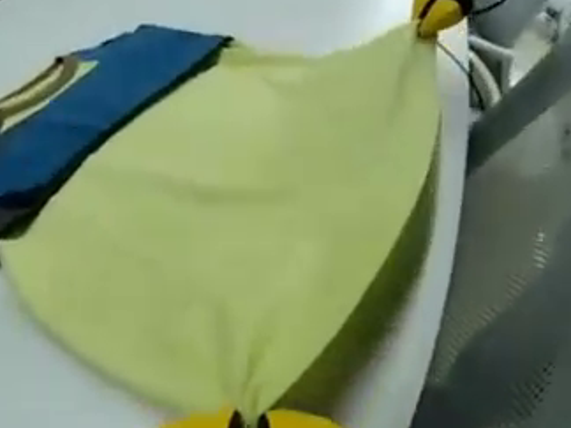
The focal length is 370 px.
The depth of point (194, 381) is 15.9 cm.
The estimated depth of point (108, 326) from the camera is 18.1 cm.
Point (467, 370) has a depth from the camera of 17.3 cm.
